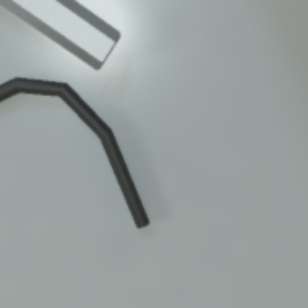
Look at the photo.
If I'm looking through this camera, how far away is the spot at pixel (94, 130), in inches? 4.3 inches
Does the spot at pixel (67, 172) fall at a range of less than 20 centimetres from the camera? yep
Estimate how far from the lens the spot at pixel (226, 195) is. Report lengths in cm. 11.9 centimetres
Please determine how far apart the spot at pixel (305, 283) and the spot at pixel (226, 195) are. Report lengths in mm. 30 millimetres
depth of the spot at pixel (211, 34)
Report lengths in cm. 11.1 centimetres
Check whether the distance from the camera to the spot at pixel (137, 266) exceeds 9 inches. nope
